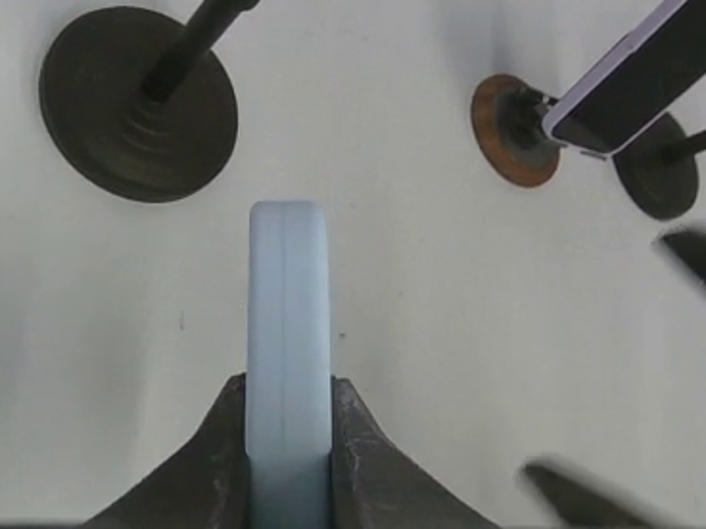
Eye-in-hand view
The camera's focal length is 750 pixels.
Question: What's the distance from my viewpoint to pixel (284, 516)?
Answer: 96 mm

Question: Estimate how far pixel (252, 56) lies from pixel (160, 83) in the physical scene.
Answer: 98 mm

Question: In this picture, how far from the camera is pixel (160, 83)?
Answer: 389 mm

Question: What is the Euclidean distance between pixel (244, 148) and pixel (336, 77)?
Answer: 98 mm

Question: So how far away from us is pixel (620, 215) in this picture?
Answer: 666 mm

Question: So how far is pixel (169, 432) from pixel (620, 215)?
Answer: 453 mm

